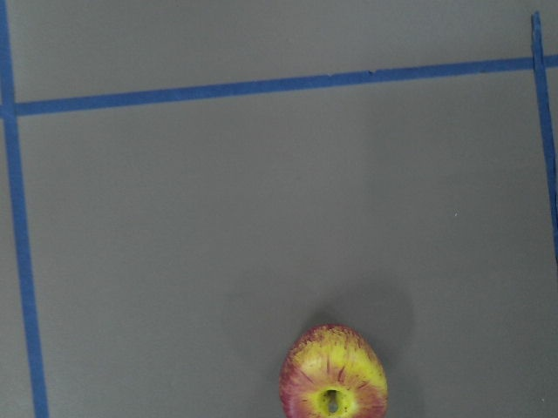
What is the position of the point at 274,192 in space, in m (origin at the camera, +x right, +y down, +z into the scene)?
(-0.004, -0.013, 0.304)

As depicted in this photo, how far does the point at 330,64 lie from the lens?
306 millimetres

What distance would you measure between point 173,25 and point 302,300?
8.93 inches

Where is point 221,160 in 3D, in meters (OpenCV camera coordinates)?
(-0.043, -0.037, 0.302)

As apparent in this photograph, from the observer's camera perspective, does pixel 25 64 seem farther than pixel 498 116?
No

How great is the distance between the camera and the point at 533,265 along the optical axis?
1.035ft

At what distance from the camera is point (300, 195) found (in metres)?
0.30

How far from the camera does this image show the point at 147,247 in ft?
0.98

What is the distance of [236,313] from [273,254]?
0.170ft

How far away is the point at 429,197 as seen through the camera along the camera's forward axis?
0.31 meters

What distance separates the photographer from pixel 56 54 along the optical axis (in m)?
0.29

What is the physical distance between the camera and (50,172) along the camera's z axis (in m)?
0.29

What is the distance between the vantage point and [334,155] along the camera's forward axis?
30.7 centimetres

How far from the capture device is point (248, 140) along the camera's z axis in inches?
11.93

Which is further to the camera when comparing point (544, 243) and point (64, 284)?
point (544, 243)

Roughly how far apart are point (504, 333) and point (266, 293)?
18.8 centimetres

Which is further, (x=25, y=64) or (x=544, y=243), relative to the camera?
(x=544, y=243)

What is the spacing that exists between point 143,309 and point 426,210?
0.741 ft

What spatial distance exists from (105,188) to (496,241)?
11.79 inches

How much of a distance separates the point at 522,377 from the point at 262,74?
30.9 cm

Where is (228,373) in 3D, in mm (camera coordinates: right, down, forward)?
(-37, 121, 302)
